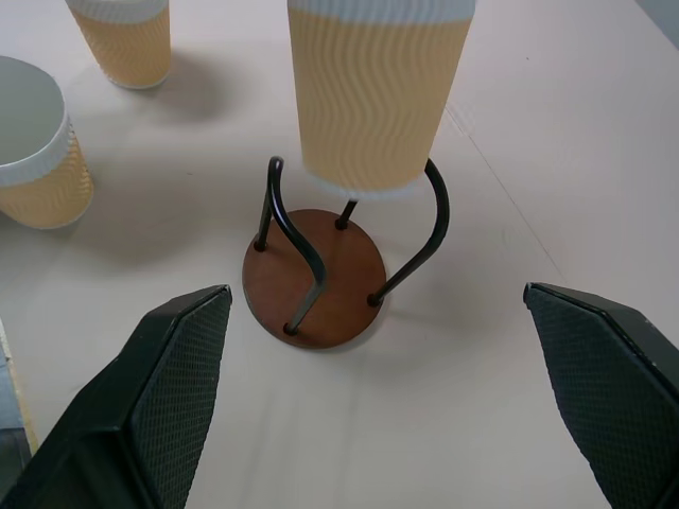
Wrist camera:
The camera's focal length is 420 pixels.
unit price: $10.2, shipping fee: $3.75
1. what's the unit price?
the unit price is $10.2.
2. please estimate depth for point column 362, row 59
~5.6 inches.
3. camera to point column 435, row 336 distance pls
~11.6 inches.
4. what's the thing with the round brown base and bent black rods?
it looks like a wire holder for a cup.
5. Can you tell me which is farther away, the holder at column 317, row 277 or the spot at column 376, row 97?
The holder.
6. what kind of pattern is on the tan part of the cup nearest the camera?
it has wavy ridges running up and down.
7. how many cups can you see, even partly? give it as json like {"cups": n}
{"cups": 3}
